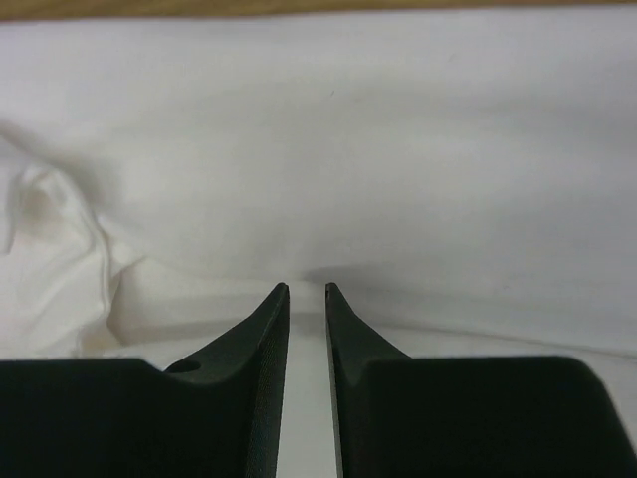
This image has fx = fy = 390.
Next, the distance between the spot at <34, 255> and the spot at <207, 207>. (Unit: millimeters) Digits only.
89
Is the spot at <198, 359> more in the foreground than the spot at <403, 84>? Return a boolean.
true
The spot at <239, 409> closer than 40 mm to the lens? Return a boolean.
false
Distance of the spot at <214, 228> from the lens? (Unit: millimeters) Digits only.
173
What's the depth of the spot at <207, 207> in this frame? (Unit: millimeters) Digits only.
172
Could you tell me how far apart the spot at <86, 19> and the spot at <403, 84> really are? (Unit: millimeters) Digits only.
145
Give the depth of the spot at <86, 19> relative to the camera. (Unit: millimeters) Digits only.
173
